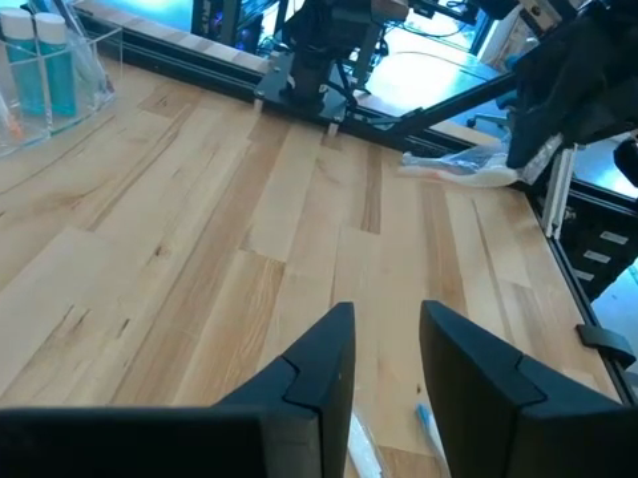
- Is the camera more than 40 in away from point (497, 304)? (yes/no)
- no
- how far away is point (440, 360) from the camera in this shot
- 8.6 cm
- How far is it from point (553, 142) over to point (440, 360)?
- 19.0 cm
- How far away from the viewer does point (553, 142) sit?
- 22.6 cm
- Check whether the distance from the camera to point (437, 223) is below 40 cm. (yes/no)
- no
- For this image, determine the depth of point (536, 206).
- 60.5 cm
